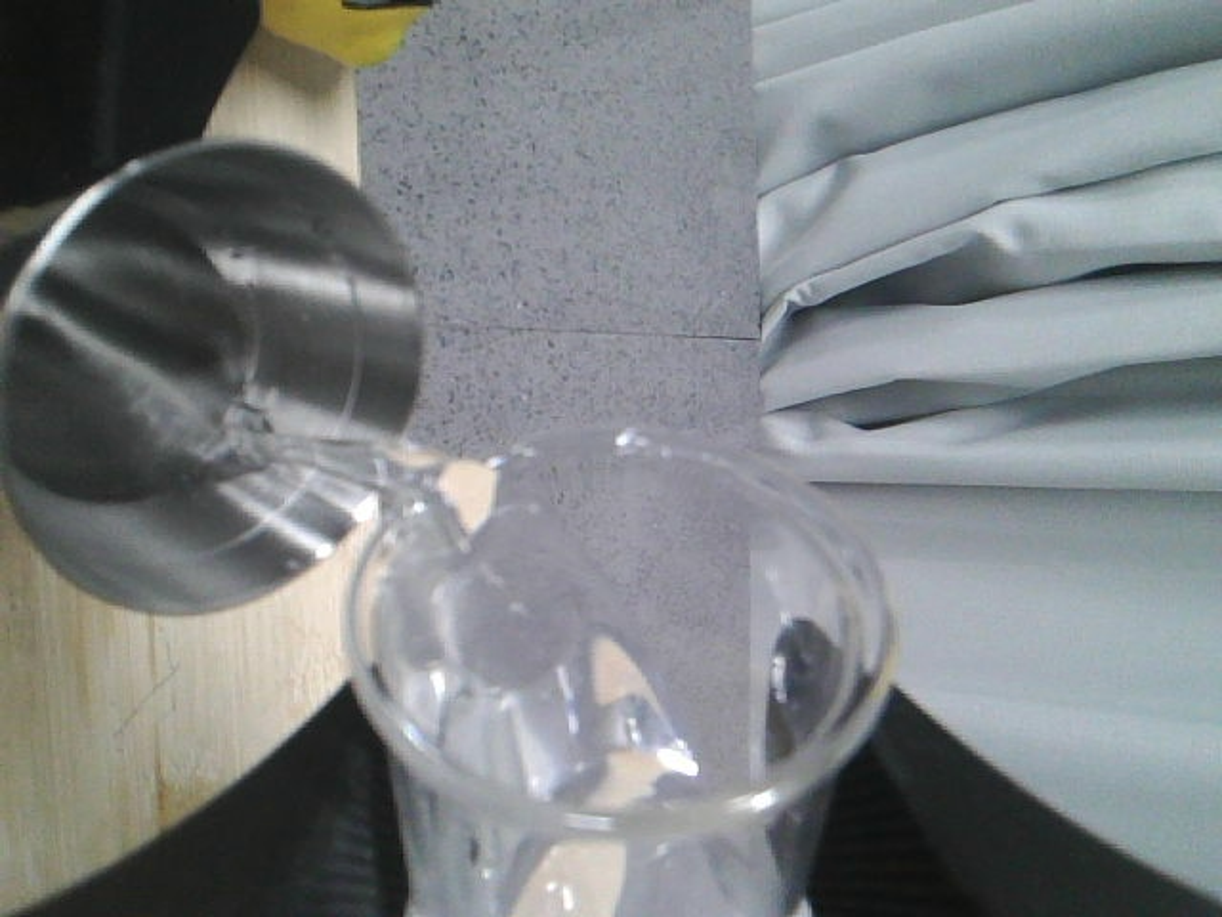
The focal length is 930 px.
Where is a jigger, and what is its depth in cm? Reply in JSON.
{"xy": [222, 285], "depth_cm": 10.7}
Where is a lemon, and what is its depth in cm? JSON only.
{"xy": [354, 37], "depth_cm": 22.4}
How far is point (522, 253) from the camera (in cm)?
36.4
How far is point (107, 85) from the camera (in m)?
0.113
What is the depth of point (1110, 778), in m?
0.469
